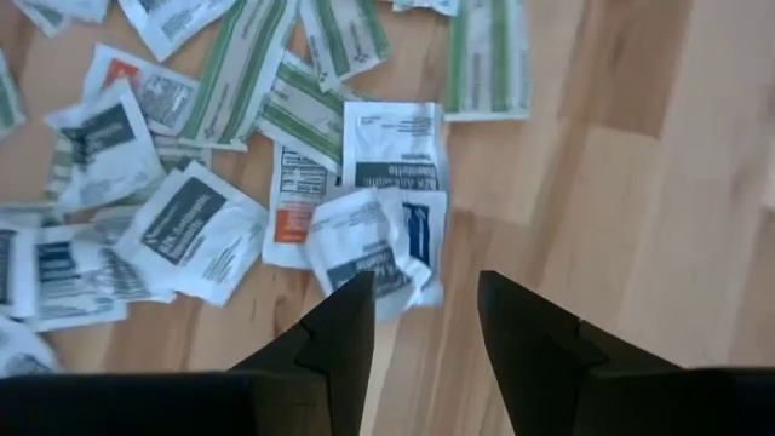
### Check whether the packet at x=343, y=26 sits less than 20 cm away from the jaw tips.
yep

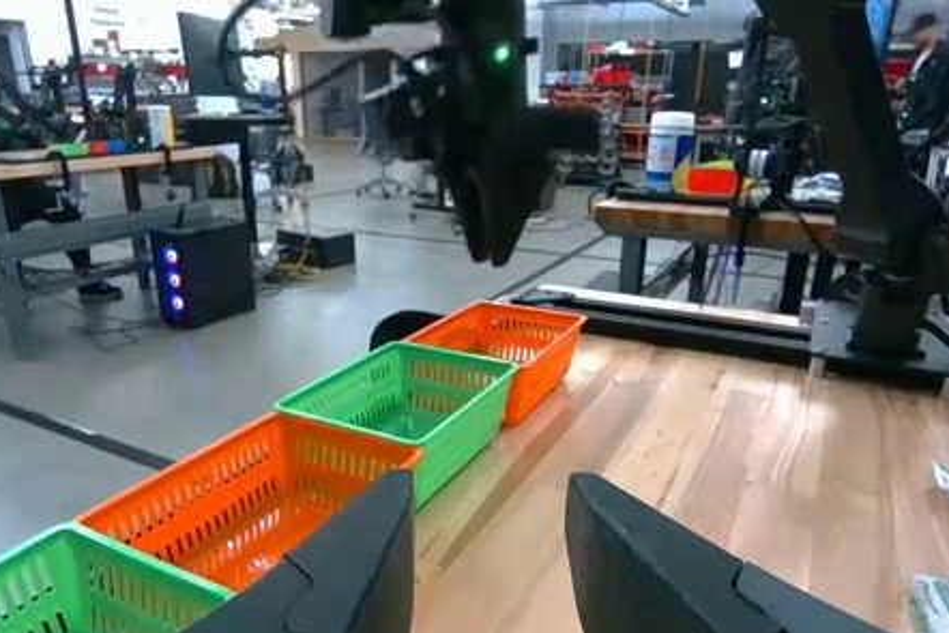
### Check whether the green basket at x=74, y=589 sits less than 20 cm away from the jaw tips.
nope

